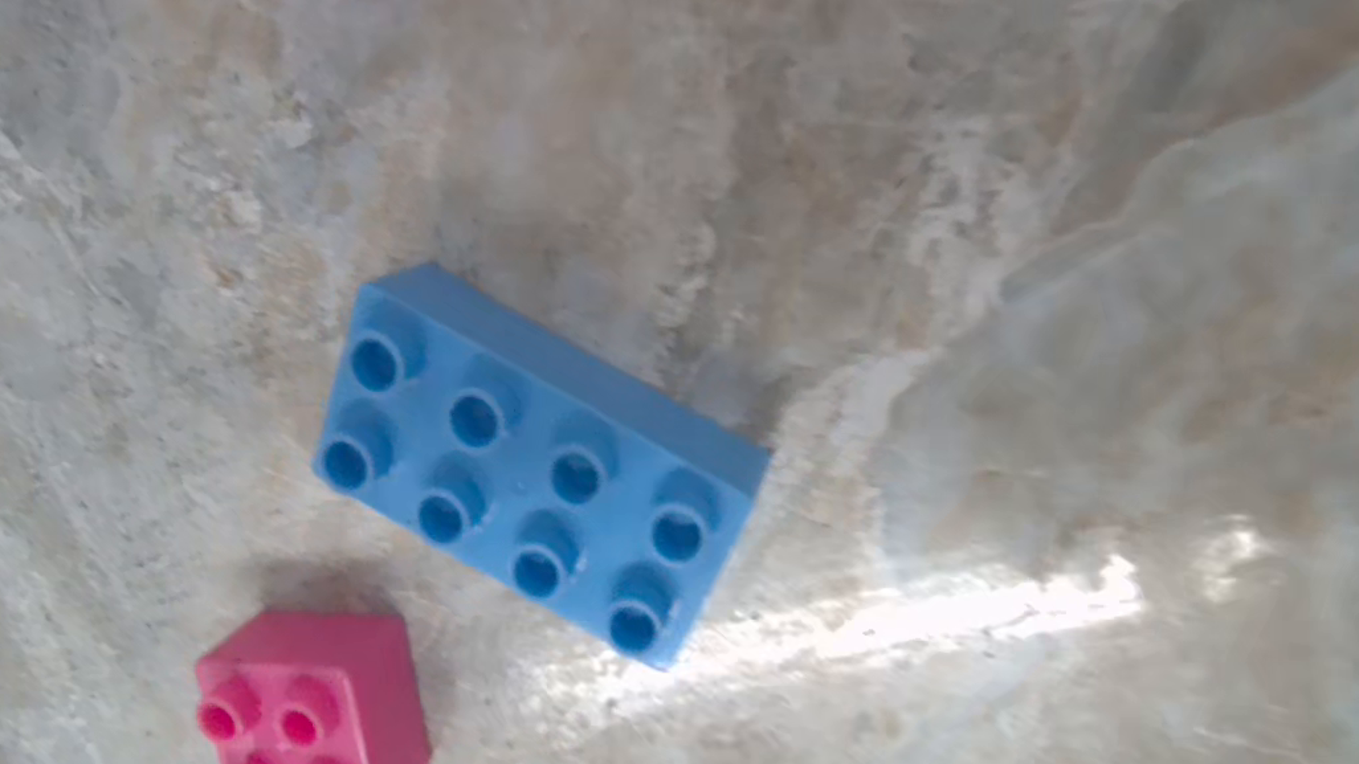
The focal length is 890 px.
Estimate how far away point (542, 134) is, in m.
0.135
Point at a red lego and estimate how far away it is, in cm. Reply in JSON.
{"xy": [313, 705], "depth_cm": 15.2}
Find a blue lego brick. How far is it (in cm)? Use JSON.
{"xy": [498, 440], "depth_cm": 12.8}
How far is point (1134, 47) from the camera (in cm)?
11.4
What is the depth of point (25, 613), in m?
0.191
